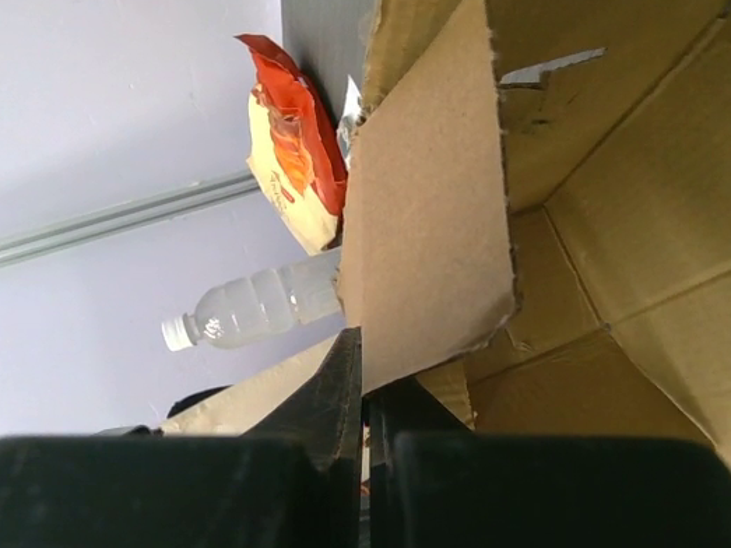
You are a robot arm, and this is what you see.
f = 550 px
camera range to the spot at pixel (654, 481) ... 3.3 cm.
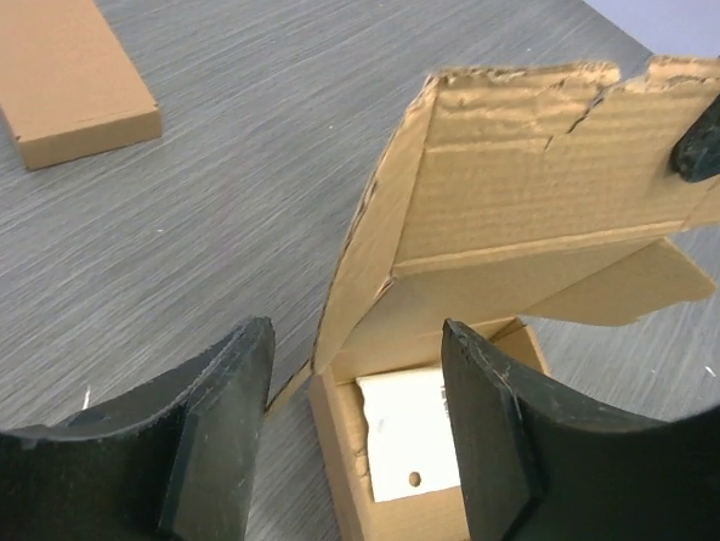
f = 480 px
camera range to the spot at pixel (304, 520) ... 24.1 cm.
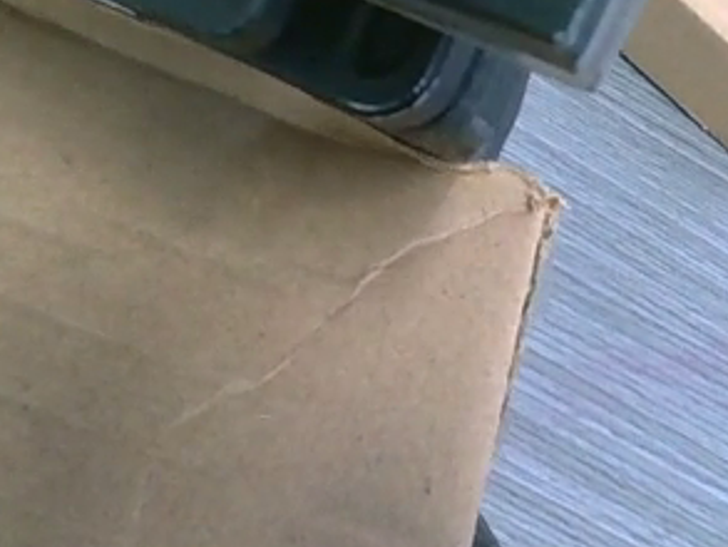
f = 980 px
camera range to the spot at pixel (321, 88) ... 7.2 cm.
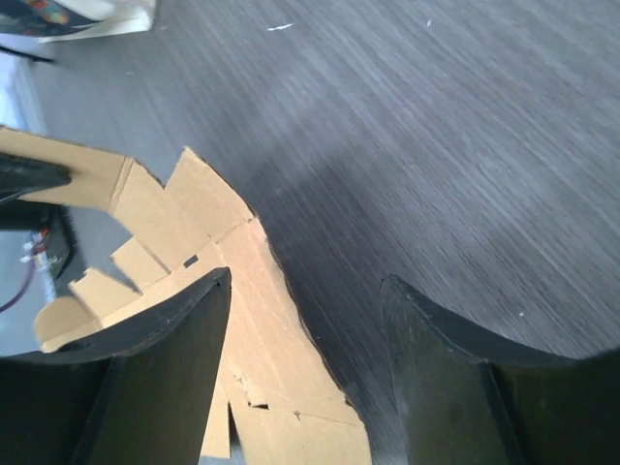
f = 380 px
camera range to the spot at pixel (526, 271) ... 17.1 cm.
